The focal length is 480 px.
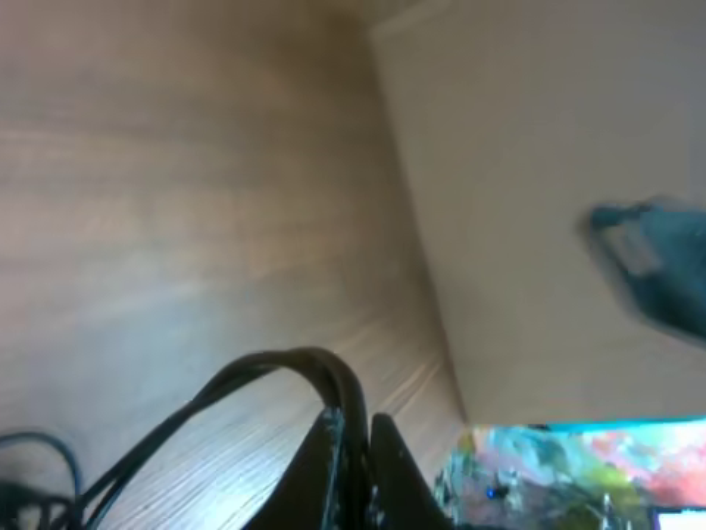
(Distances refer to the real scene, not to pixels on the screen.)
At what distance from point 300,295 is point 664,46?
62.5cm

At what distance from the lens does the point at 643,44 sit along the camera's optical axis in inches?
26.92

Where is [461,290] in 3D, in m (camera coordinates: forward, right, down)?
(0.893, 0.203, 0.048)

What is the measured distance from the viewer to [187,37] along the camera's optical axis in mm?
493

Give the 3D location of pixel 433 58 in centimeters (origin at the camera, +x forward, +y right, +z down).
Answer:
(84.2, 14.2, -36.6)

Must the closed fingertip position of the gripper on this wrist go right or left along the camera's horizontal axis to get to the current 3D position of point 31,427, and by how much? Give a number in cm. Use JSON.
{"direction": "left", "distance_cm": 20.9}

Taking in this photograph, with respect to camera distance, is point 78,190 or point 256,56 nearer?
point 78,190

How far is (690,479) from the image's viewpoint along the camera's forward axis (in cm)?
207.0

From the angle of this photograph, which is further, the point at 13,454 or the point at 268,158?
the point at 268,158

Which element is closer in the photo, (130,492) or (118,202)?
(130,492)

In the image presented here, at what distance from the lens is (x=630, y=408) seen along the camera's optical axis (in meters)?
0.783

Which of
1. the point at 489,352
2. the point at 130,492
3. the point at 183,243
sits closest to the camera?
the point at 130,492

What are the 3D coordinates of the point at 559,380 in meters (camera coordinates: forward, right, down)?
(0.833, 0.365, 0.204)

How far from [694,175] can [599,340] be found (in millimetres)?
290

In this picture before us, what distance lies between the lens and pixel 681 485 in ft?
6.851

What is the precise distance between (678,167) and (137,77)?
28.35 inches

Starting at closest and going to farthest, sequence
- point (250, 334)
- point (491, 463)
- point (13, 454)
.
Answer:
point (13, 454) < point (250, 334) < point (491, 463)

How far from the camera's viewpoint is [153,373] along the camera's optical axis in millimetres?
390

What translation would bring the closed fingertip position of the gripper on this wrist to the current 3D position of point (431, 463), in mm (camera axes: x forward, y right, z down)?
(675, 128, 288)

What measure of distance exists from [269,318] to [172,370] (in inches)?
5.25

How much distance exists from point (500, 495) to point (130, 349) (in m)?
2.685

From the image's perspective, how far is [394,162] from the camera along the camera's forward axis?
87.1 centimetres

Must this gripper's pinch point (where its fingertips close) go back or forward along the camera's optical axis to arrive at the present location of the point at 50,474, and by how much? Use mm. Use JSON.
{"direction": "forward", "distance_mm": 218}

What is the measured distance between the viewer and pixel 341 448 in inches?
3.14

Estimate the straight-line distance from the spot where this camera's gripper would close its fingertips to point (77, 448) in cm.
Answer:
31.7

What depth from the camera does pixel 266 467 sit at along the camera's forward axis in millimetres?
473
